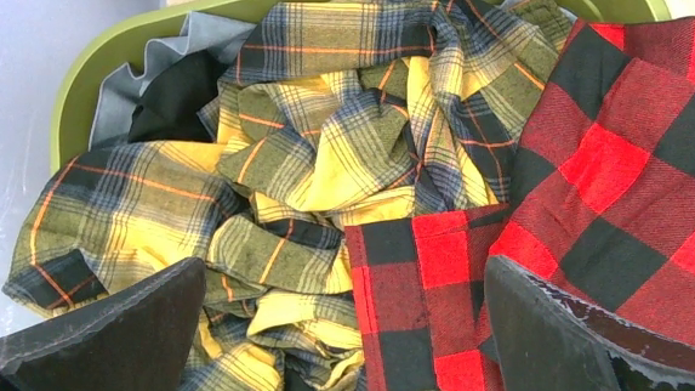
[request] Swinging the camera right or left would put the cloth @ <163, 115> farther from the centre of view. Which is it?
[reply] right
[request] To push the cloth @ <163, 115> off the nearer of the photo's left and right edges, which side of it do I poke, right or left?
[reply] right
